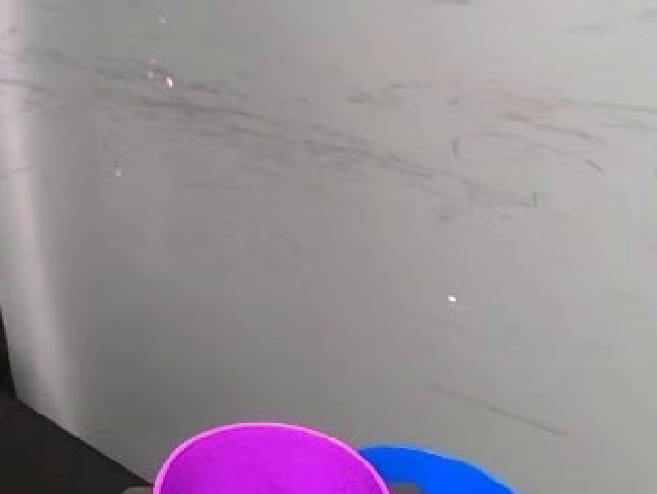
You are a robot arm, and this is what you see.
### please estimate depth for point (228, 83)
It's roughly 71.6 cm from the lens.

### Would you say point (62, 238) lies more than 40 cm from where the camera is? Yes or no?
yes

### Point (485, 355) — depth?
Around 65.9 cm.

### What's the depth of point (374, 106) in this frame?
Looks like 64.2 cm.

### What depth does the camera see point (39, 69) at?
Somewhere near 86.3 cm.

